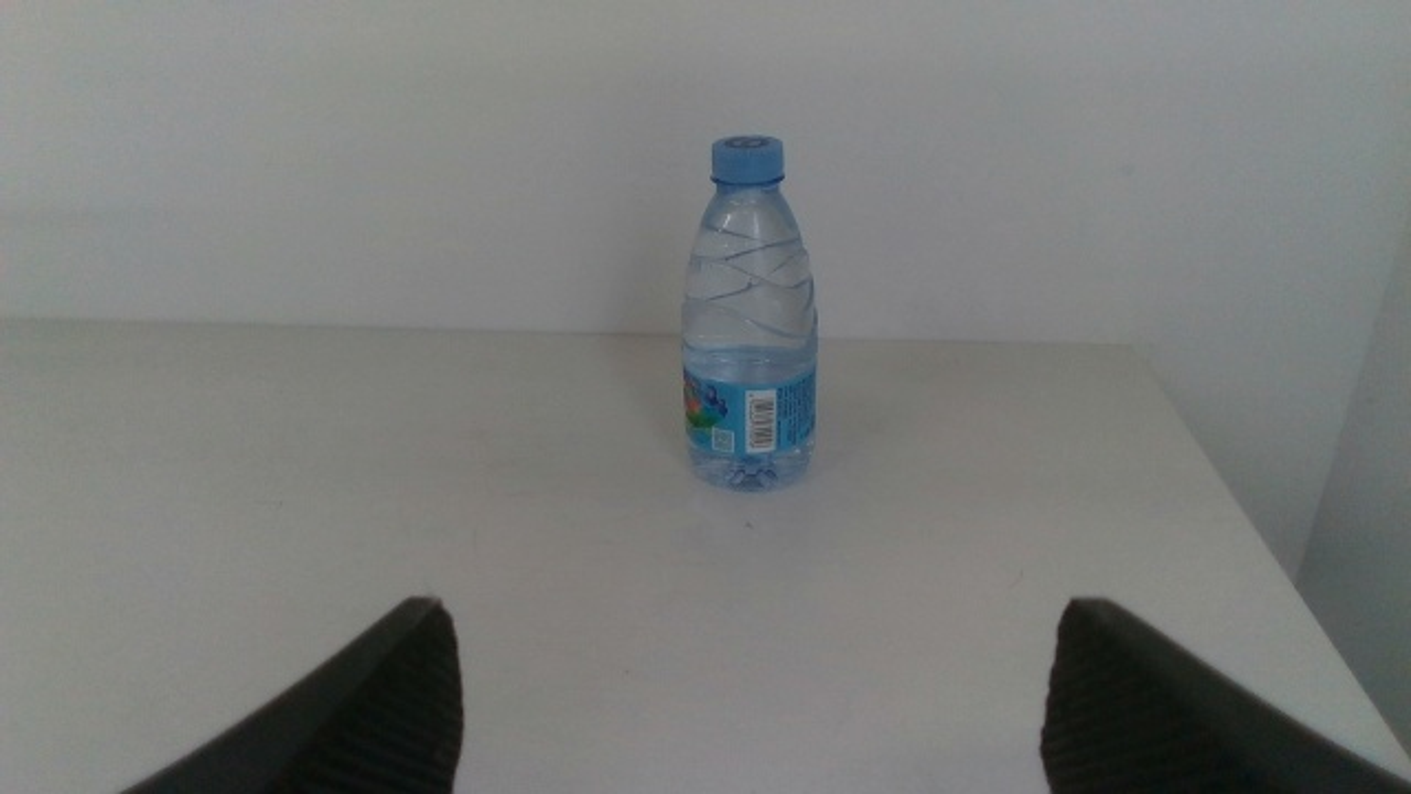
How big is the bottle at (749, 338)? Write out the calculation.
Actual span ≈ 16.8 cm
Edge pixels: (749, 137), (749, 490)
Apparent span = 490 − 137 = 353 px
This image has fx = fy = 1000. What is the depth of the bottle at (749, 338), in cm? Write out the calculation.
Distance from the camera = focal length × actual span / apparent span = 1000 × 16.8 / 353 = 47.6 cm
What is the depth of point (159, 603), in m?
0.42
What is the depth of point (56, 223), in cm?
67.2
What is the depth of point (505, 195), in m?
0.64
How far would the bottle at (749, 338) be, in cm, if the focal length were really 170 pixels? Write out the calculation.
Distance from the camera = focal length × actual span / apparent span = 170 × 16.8 / 353 = 8.1 cm
